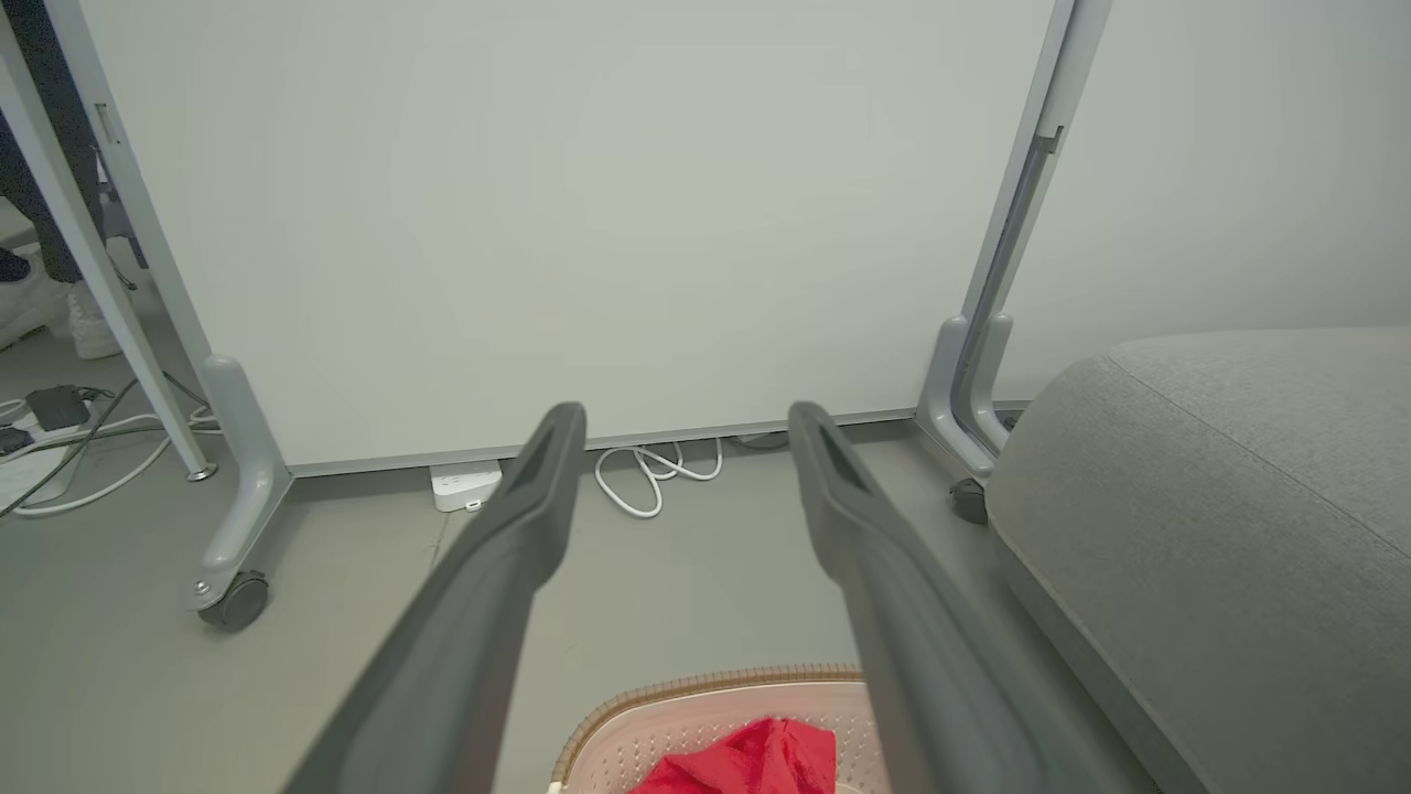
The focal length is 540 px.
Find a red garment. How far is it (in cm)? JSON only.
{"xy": [776, 759], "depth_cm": 38.2}
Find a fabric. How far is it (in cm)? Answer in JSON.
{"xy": [1197, 494], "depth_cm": 39.5}
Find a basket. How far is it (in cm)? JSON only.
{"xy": [668, 718], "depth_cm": 40.6}
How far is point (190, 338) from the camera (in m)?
0.576
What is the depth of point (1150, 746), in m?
0.433
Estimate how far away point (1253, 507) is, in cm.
36.1
